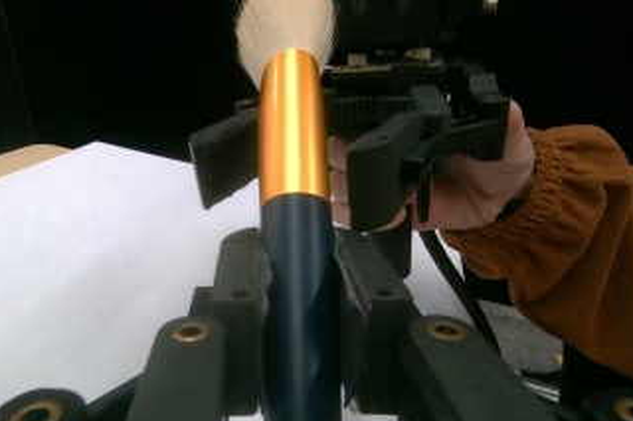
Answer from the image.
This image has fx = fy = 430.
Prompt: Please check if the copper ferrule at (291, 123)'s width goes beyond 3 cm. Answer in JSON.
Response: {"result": false}

